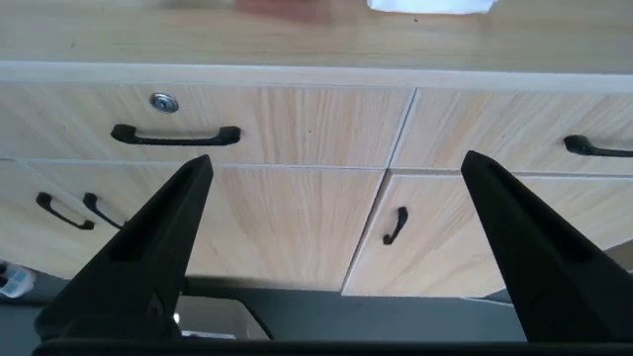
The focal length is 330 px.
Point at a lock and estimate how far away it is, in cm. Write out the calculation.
Position in the image: (163, 102)
Opposite edges: (150, 100), (178, 105)
Size in the image = √((178 - 150)² + (105 - 100)²) = 28 px
Actual size ≈ 2.4 cm
Distance = focal length × actual size / size in the image = 330 × 2.4 / 28 = 28.3 cm
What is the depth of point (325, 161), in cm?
39.0
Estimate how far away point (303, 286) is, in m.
1.03
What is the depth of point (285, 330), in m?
1.01
